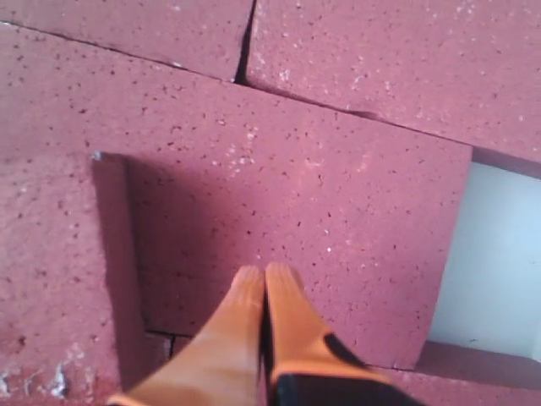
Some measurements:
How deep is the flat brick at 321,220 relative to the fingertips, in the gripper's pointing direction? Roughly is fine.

3 in

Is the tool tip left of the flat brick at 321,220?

yep

